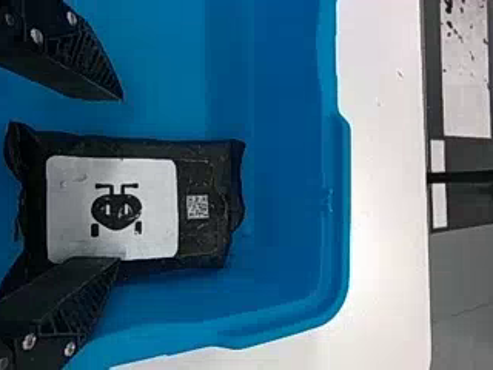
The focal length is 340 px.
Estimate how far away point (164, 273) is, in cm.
20.2
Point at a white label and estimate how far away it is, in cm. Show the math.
Location: (111, 195)
Endpoints: (46, 209), (177, 209)
Span in the image = 177 - 46 = 131 px
Actual span: about 6.5 cm
Distance = focal length * actual span / span in the image = 340 * 6.5 / 131 = 16.9 cm
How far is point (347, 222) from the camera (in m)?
0.198
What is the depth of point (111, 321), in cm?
14.6
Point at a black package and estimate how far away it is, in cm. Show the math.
Location: (134, 199)
Endpoints: (20, 209), (242, 216)
Span in the image = sqrt((242 - 20)^2 + (216 - 209)^2) = 222 px
Actual span: about 12.6 cm
Distance = focal length * actual span / span in the image = 340 * 12.6 / 222 = 19.3 cm
